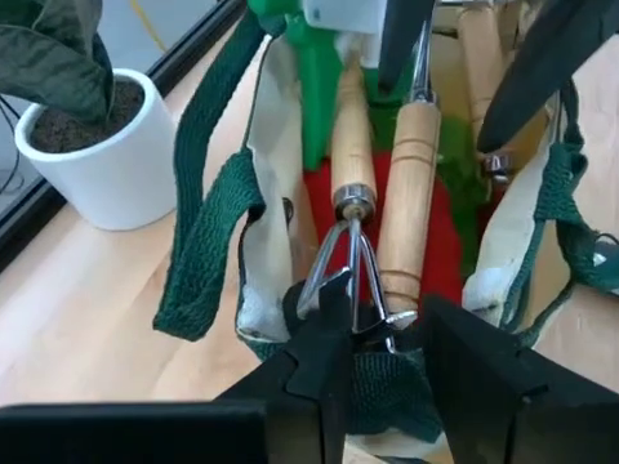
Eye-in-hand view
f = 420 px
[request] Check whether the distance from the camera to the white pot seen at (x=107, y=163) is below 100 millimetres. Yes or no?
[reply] No
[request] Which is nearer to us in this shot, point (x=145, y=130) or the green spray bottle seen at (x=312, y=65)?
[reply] The closer one is the green spray bottle seen at (x=312, y=65).
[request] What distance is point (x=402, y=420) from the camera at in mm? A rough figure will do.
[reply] About 97 millimetres from the camera.
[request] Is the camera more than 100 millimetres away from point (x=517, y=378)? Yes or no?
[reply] No
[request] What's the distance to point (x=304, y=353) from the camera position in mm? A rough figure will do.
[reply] It's roughly 72 millimetres from the lens.
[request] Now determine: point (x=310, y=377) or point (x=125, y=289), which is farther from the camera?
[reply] Point (x=125, y=289) is the more distant one.
